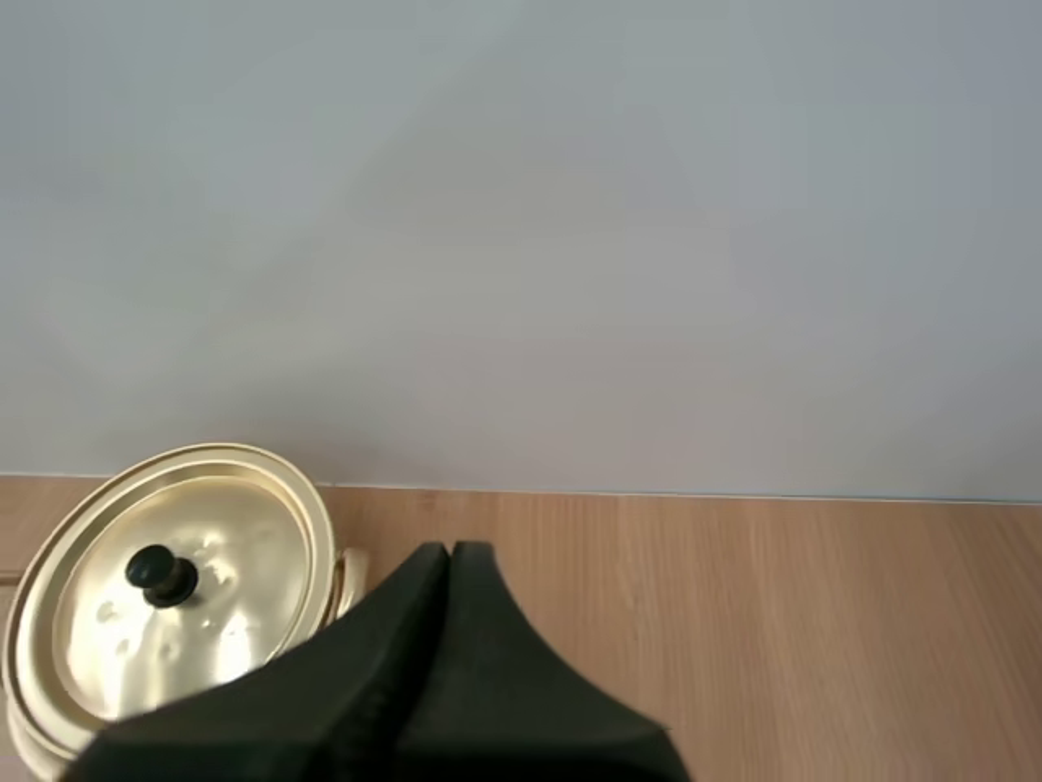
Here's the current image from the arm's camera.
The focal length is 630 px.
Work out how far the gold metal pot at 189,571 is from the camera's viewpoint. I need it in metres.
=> 0.332
